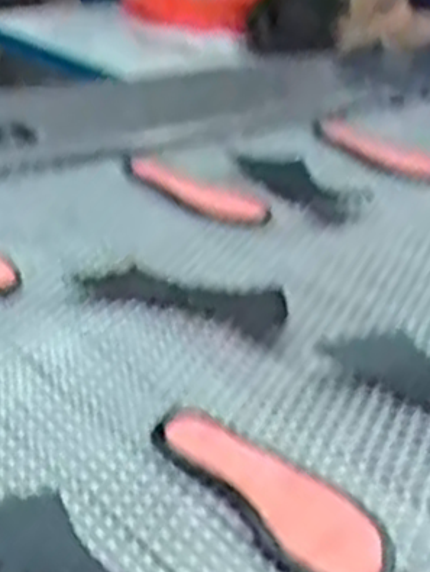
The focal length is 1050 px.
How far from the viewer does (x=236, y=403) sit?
2.806 feet

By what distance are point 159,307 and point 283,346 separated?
12.3 cm

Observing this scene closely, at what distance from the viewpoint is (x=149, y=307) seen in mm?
978

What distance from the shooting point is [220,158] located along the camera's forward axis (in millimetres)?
1315

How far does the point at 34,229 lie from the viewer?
1116 mm

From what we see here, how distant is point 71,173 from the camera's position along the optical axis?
1.290 metres

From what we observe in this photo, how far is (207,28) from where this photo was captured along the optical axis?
1976 millimetres

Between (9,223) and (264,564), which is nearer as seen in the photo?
(264,564)

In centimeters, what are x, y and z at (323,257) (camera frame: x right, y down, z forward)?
(11.6, -3.0, 113.6)

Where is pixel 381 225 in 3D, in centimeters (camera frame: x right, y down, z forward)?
(19.3, -6.9, 124.3)

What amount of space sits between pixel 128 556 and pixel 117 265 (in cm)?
44.9

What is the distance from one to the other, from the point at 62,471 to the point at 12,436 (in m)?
0.057

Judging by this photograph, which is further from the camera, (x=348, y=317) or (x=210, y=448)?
(x=348, y=317)

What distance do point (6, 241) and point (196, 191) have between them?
24.2 cm

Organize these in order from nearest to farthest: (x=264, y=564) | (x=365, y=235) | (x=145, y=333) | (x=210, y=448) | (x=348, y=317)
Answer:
(x=264, y=564) < (x=210, y=448) < (x=145, y=333) < (x=348, y=317) < (x=365, y=235)

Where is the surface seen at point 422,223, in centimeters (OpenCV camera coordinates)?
(24.3, -7.2, 125.9)

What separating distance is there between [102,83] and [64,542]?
1.299 metres

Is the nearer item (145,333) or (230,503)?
(230,503)

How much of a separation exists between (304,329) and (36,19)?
123.9cm

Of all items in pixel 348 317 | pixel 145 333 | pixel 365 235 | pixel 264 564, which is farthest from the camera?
pixel 365 235

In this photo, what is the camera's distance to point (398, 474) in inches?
30.53

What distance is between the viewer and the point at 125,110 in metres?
1.797

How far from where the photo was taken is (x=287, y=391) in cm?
87.1
